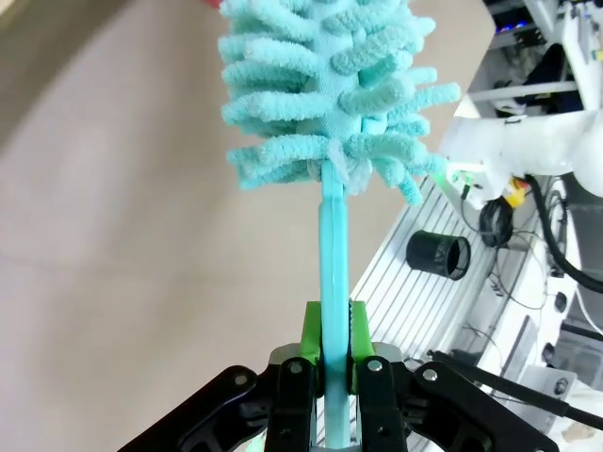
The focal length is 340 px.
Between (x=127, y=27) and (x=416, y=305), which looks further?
(x=416, y=305)

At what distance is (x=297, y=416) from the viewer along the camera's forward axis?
82mm

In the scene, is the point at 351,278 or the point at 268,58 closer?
the point at 268,58

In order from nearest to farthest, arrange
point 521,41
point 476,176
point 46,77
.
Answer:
1. point 46,77
2. point 476,176
3. point 521,41

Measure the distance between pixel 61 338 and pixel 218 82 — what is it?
0.911ft

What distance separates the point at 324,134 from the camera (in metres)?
0.110

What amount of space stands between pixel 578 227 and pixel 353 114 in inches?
124.33

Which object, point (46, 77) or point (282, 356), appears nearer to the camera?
point (282, 356)

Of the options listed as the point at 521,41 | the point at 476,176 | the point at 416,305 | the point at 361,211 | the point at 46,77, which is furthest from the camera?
the point at 521,41

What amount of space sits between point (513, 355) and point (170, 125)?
93.0 centimetres

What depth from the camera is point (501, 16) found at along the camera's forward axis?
143.2 centimetres

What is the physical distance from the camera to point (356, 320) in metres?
0.125

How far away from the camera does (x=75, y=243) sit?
0.246m

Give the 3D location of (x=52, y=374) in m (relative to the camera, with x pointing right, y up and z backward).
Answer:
(-0.235, -0.134, -0.239)

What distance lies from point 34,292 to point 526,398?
0.624 meters

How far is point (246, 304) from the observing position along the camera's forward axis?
336 millimetres

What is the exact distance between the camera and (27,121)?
209 millimetres

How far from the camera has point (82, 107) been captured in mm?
233

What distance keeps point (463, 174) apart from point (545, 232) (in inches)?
8.75

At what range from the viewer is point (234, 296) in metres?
0.328

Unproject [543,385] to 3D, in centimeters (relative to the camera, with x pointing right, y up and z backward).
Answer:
(70.4, -45.1, -75.2)

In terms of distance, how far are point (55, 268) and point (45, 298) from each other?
30 millimetres

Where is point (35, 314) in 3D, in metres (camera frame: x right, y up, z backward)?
(-0.236, -0.073, -0.230)
